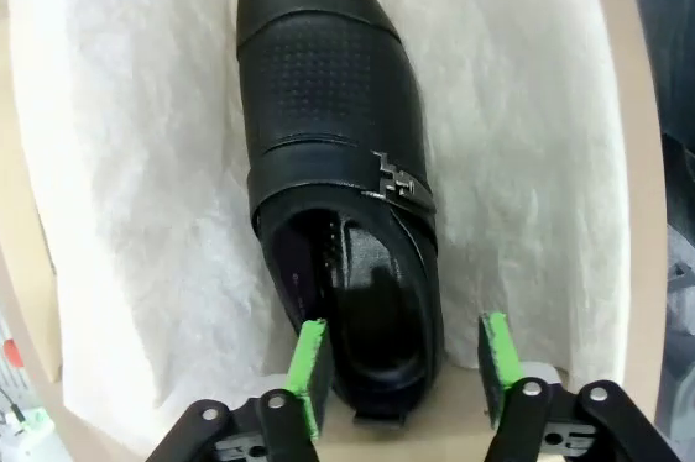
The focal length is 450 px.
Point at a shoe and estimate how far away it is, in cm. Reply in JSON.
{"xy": [340, 198], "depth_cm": 15.2}
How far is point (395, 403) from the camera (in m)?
0.17
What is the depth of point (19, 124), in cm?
28.2
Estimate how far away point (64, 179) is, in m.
0.16
